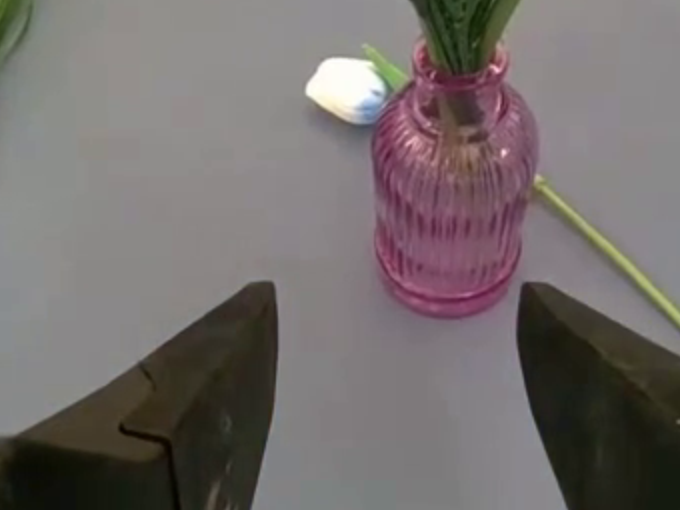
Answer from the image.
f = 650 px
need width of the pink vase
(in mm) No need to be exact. About 56 mm
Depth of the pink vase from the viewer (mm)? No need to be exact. About 223 mm
